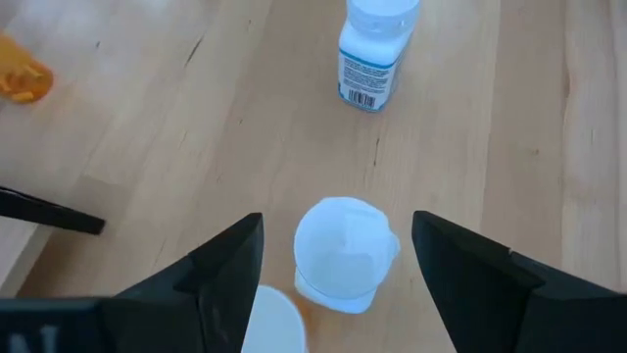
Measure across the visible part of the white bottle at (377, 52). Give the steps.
Actual span ≈ 3.7 cm
Endpoints: (339, 44), (401, 57)
Span in pixels = √((401 − 339)² + (57 − 44)²) = 63 px
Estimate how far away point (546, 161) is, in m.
0.211
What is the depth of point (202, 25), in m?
0.273
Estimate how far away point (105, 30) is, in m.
0.280
